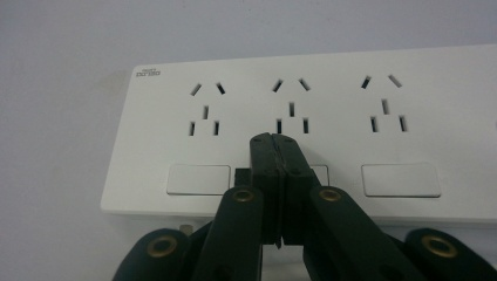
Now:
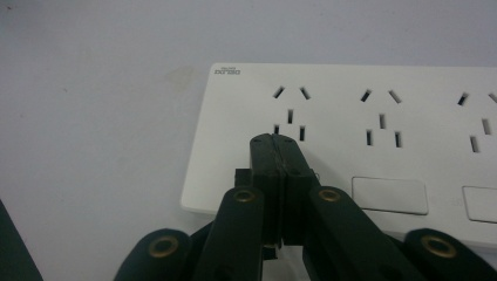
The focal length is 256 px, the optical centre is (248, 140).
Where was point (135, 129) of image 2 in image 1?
[69, 138]
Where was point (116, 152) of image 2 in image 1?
[50, 163]
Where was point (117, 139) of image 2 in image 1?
[51, 150]
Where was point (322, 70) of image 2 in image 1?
[238, 65]
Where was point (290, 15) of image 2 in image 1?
[220, 13]
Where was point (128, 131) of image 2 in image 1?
[62, 141]
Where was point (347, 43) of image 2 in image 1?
[273, 36]
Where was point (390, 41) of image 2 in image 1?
[314, 31]
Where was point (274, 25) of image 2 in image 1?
[205, 23]
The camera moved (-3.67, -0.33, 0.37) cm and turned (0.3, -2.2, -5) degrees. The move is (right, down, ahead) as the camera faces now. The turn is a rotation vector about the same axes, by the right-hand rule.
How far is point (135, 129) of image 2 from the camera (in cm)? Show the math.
Same point in image 1: (69, 138)
Lens distortion: small
Without the rotation = (69, 138) rotated by (-0.3, 2.2, 5) degrees = (84, 125)
Disparity in x = 84 - 135 = -51 px
Pixels from centre = 84 - 248 = -164 px
Depth = (focal length * move right - pixels from centre * move ahead) / disparity = (256 * (-3.67) - (-164) * 0.37) / (-51) = (-939.52 - (-60.68)) / (-51) = -878.84 / (-51) = 17.2 cm
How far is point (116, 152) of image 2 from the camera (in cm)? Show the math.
Same point in image 1: (50, 163)
Lens distortion: small
Without the rotation = (50, 163) rotated by (-0.3, 2.2, 5) degrees = (64, 147)
Disparity in x = 64 - 116 = -52 px
Pixels from centre = 64 - 248 = -184 px
Depth = (focal length * move right - pixels from centre * move ahead) / disparity = (256 * (-3.67) - (-184) * 0.37) / (-52) = (-939.52 - (-68.08)) / (-52) = -871.44 / (-52) = 16.8 cm
